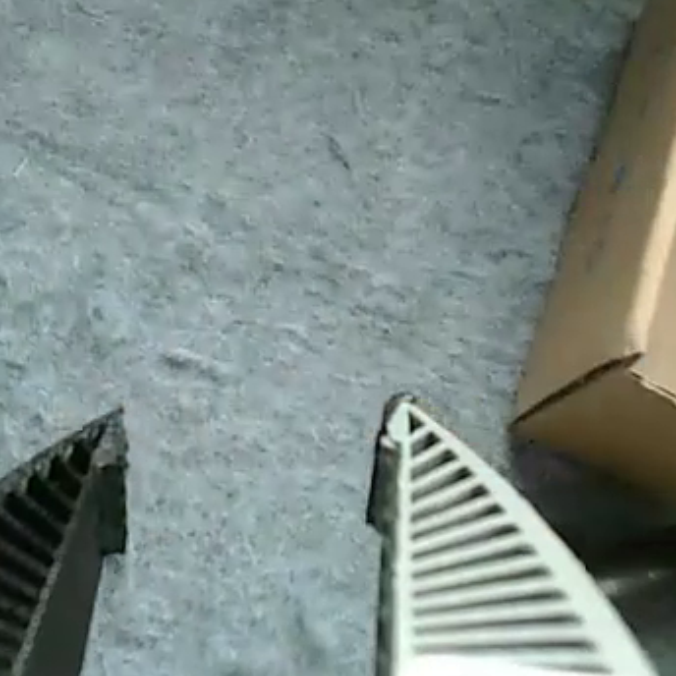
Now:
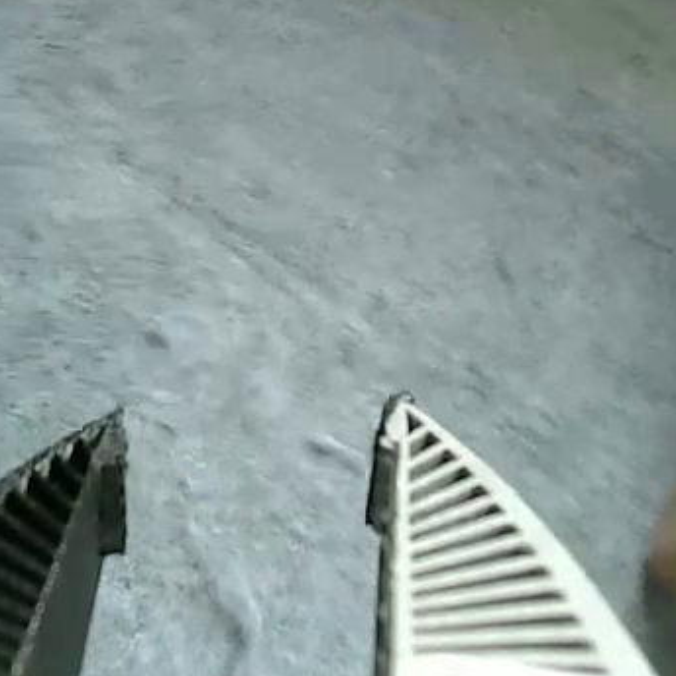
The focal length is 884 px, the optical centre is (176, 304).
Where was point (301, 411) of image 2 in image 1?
[150, 326]
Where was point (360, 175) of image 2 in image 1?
[181, 75]
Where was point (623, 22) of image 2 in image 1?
out of view
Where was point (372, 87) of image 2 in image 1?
out of view
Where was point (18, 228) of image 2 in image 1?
out of view
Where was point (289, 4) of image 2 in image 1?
out of view
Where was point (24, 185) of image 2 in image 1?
out of view
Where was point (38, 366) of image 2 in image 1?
out of view
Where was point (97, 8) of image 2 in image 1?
out of view
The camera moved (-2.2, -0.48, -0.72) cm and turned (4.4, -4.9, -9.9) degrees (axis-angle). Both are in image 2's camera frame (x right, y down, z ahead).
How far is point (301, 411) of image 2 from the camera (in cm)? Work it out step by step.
Match in image 1: (150, 326)
Lens distortion: small
With the camera's turn undone = (150, 326) rotated by (-4.4, 4.9, 9.9) degrees = (216, 396)
Disparity in x = 216 - 301 = -85 px
Pixels from centre = 216 - 176 = 40 px
Depth = (focal length * move right - pixels from centre * move ahead) / disparity = (884 * (-2.2) - 40 * (-0.72)) / (-85) = (-1944.8 - (-28.8)) / (-85) = -1916 / (-85) = 22.5 cm
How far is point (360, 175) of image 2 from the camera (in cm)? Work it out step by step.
Match in image 1: (181, 75)
Lens distortion: small
With the camera's turn undone = (181, 75) rotated by (-4.4, 4.9, 9.9) degrees = (289, 155)
Disparity in x = 289 - 360 = -71 px
Pixels from centre = 289 - 176 = 113 px
Depth = (focal length * move right - pixels from centre * move ahead) / disparity = (884 * (-2.2) - 113 * (-0.72)) / (-71) = (-1944.8 - (-81.36)) / (-71) = -1863.44 / (-71) = 26.2 cm
